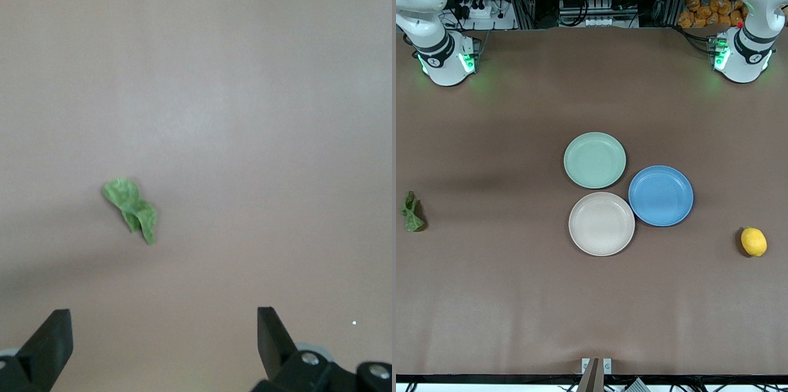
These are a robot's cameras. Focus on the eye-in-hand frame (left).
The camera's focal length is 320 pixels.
(1) Who is nearer to the camera, the spot at pixel (371,234) or the spot at pixel (88,272)? Reply in plain English.
Solution: In the comparison between the spot at pixel (371,234) and the spot at pixel (88,272), the closer to the camera is the spot at pixel (88,272).
(2) Is the spot at pixel (367,30) less than 30 centimeters out from the lens? (yes/no)
Solution: No.
(3) Estimate the camera's range to the spot at pixel (58,260). [cm] Reply in plain English.
Solution: Measured from the camera, the spot at pixel (58,260) is 55.1 centimeters away.
(4) How far into the scene is the spot at pixel (254,30), counting from the camera in cm? Reply in plain English.
Solution: From the lens, the spot at pixel (254,30) is about 57.0 centimeters away.
(5) i need the depth for the spot at pixel (287,252)
[cm] Reply in plain English.
Solution: The distance between the lens and the spot at pixel (287,252) is 62.9 centimeters.
(6) distance camera the spot at pixel (106,258)
[cm] Reply in plain English.
Solution: The range from the camera to the spot at pixel (106,258) is 57.0 centimeters.
